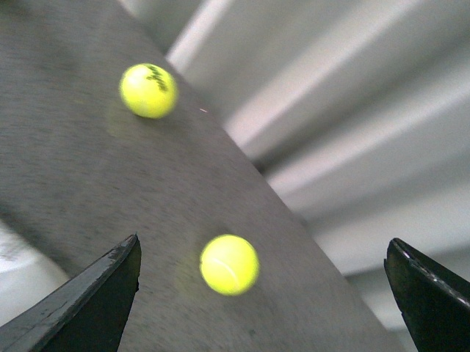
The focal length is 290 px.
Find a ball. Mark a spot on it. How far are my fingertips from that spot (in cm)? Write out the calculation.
Where the fingertips would meet: at (258, 245), depth ≈ 10.0 cm
Ball: at (147, 87), depth ≈ 36.0 cm
Ahead = object depth - fingertip depth = 36.0 - 10.0 = 26.0 cm
Right of the fingertips ≈ -11.6 cm
Down from the fingertips ≈ -13.6 cm
Straight-line distance = sqrt(ahead^2 + right^2 + down^2) = sqrt(26.0^2 + (-11.6)^2 + (-13.6)^2) = 31.6 cm
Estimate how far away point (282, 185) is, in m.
0.526
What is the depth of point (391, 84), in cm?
39.7
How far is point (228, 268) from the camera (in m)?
0.322
